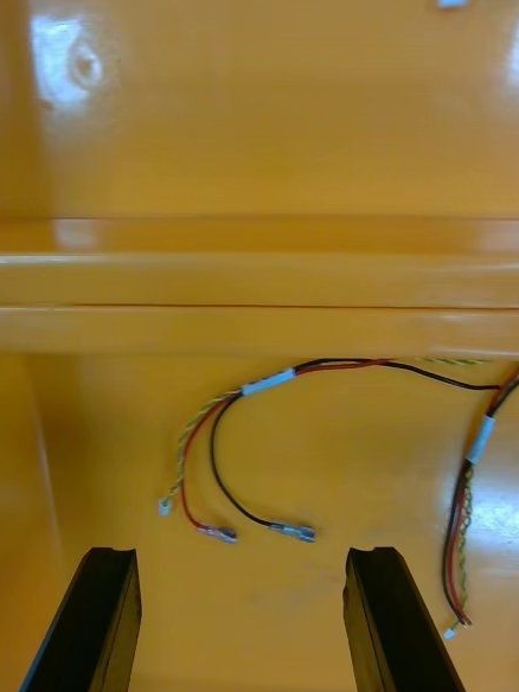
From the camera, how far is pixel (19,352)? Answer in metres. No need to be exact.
0.14 m.
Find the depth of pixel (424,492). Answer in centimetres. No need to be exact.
22 cm.
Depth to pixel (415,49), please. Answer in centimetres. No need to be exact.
16 cm.
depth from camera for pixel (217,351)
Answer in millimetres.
136 mm.
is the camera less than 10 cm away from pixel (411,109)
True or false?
False.
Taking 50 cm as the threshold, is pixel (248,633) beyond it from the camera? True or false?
False.
